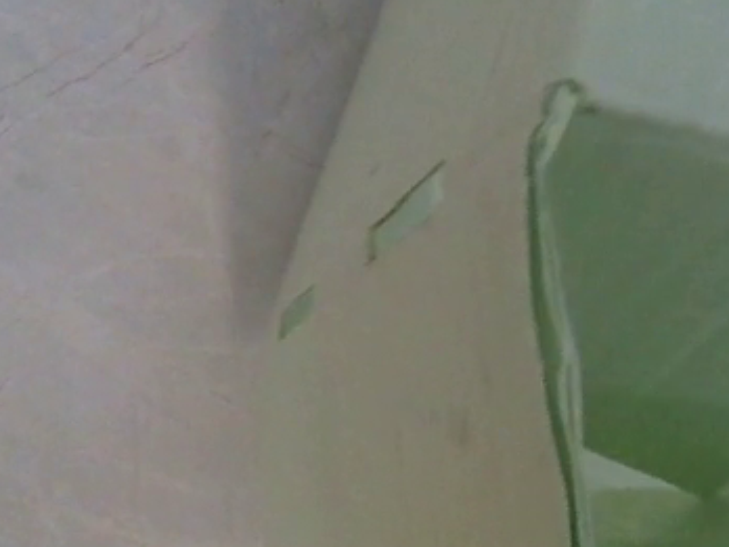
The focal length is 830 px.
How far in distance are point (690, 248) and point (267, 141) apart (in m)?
0.117

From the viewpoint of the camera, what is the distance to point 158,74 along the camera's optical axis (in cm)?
16.5

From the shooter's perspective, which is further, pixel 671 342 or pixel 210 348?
pixel 210 348

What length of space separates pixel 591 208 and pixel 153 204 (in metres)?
0.110

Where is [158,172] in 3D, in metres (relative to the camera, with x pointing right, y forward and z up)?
(-0.040, 0.160, 0.019)

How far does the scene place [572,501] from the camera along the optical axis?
5.6cm

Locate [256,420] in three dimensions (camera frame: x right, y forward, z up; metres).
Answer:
(-0.021, 0.156, -0.028)

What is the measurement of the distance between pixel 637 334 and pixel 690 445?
0.025m

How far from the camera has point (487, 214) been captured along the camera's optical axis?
0.065m

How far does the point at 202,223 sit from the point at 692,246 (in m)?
0.111

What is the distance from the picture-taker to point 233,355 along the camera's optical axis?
15.7 centimetres

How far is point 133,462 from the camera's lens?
14.5cm

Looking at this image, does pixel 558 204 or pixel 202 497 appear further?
pixel 202 497

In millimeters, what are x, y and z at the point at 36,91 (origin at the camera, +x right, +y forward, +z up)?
(-60, 154, 33)

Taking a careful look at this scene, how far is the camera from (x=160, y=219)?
6.22 inches

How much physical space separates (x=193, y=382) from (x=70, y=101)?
5.7 centimetres

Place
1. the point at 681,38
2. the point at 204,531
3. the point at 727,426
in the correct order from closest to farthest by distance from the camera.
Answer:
the point at 681,38
the point at 727,426
the point at 204,531

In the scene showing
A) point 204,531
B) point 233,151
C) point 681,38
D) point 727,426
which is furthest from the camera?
point 233,151

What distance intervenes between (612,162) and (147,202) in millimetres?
113

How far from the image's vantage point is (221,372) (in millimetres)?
156

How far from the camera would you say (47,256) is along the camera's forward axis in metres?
0.148

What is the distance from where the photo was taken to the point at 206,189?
0.163 m

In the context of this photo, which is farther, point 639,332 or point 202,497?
point 202,497
